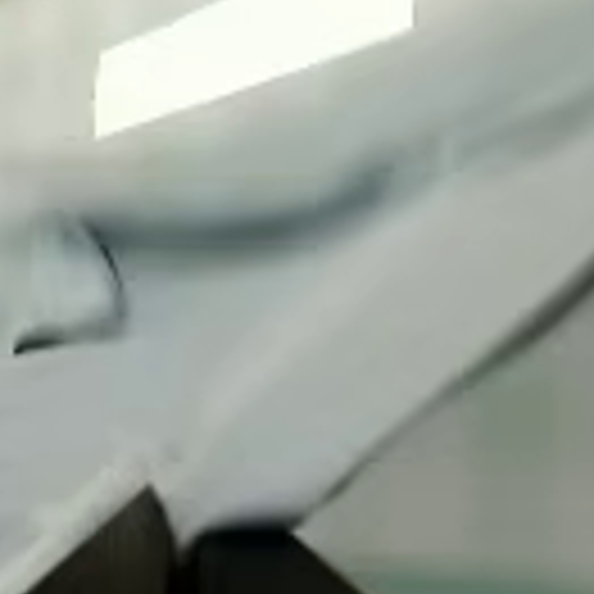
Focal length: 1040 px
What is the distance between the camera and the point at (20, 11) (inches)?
28.3 inches, roughly.

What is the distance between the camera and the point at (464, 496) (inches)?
17.1 inches, roughly.

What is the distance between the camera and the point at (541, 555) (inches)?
16.1 inches, roughly.

